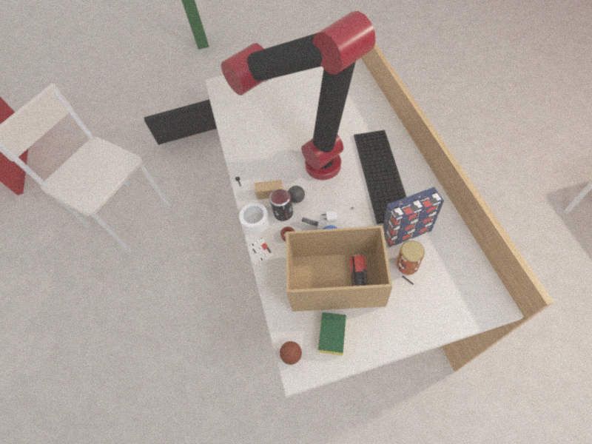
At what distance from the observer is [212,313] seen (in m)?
2.158

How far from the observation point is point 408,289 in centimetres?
124.6

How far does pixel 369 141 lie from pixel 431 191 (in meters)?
0.443

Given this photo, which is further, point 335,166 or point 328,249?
point 335,166

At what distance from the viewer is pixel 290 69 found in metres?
1.069

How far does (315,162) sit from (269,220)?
0.276 meters

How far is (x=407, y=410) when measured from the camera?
71.61 inches

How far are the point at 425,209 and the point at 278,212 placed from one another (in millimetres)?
495

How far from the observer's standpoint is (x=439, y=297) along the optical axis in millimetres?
1224

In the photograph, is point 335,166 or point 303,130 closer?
point 335,166

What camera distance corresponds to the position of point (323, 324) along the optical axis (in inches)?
46.17

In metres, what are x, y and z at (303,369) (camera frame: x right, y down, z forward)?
(0.021, 0.441, 1.149)

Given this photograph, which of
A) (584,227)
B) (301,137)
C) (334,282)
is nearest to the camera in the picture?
(334,282)

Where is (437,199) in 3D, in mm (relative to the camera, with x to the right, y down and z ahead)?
(438, -70, 1189)

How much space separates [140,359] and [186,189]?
1.116 metres

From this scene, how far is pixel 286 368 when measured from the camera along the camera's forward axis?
45.51 inches

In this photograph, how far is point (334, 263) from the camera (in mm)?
1316
